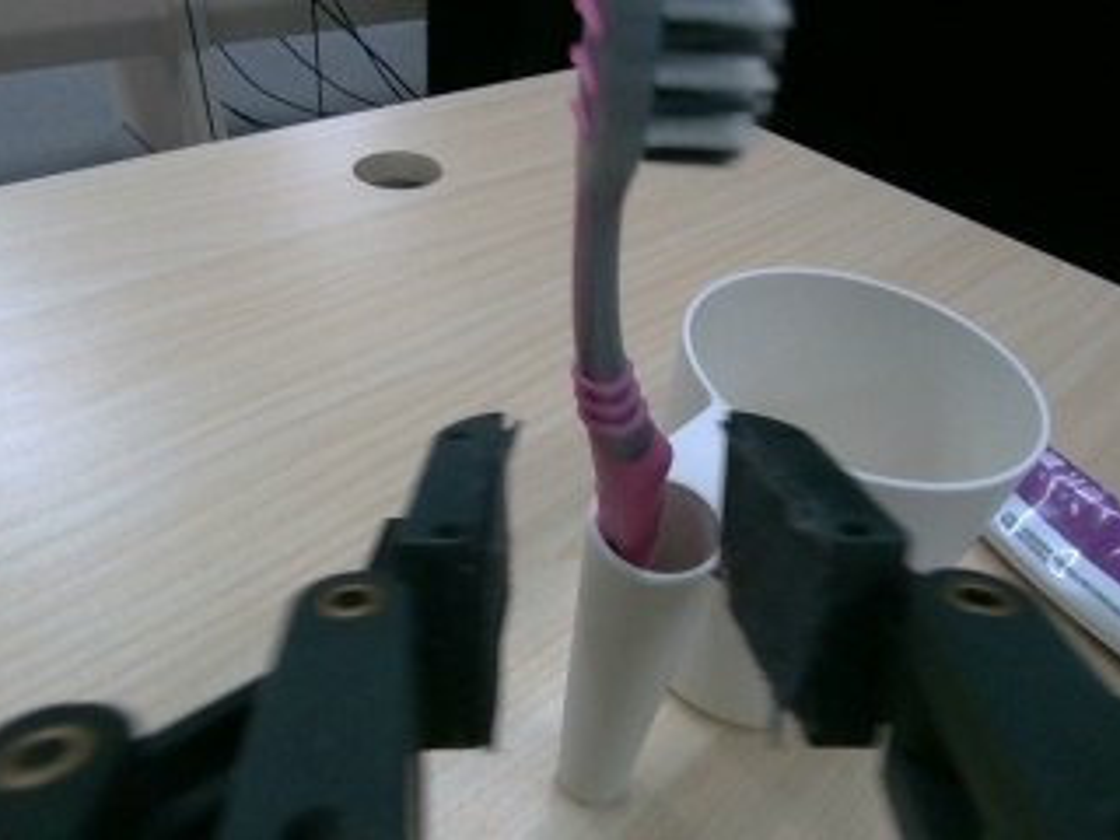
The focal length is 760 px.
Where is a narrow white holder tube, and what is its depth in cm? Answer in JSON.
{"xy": [635, 603], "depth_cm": 11.9}
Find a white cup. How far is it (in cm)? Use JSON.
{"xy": [817, 348], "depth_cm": 19.5}
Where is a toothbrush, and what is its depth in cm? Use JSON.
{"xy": [656, 103], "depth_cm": 7.3}
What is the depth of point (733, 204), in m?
0.440
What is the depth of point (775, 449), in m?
0.090
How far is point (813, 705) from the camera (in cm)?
7.7
